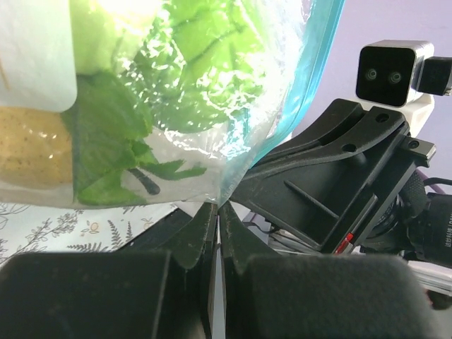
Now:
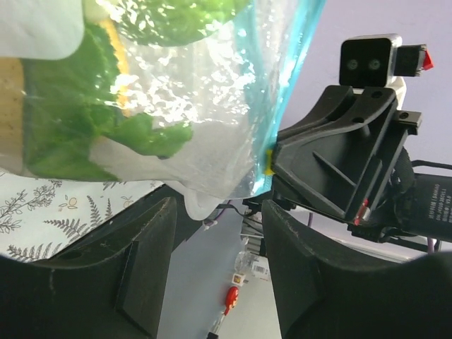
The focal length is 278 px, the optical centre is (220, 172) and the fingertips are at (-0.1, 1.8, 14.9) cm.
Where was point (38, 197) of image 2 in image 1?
[62, 224]
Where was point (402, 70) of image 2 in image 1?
[429, 87]
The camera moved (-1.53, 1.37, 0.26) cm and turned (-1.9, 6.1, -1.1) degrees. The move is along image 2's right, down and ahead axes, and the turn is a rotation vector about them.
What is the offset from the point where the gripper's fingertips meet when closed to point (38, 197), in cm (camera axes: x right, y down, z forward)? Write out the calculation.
Match in image 1: (62, 224)
Lens distortion: small
Corrected for the turn = (62, 224) rotated by (1.9, -6.1, 1.1) degrees = (20, 214)
Disparity in x = 20 - 38 = -18 px
Pixels from centre = 20 - 220 = -200 px
Depth = (focal length × move right - pixels from centre × move ahead) / disparity = (278 × (-1.53) - (-200) × 0.26) / (-18) = (-425.34 - (-52)) / (-18) = -373.34 / (-18) = 20.7 cm
Right of the camera ≈ -13.7 cm
Down from the camera ≈ 1.9 cm
From the fingertips = (right, down, depth) - fingertips = (-13.7, 1.9, 20.7) - (-0.1, 1.8, 14.9) = (-13.6, 0.1, 5.8) cm
Would the fingertips close on that exact spot? no
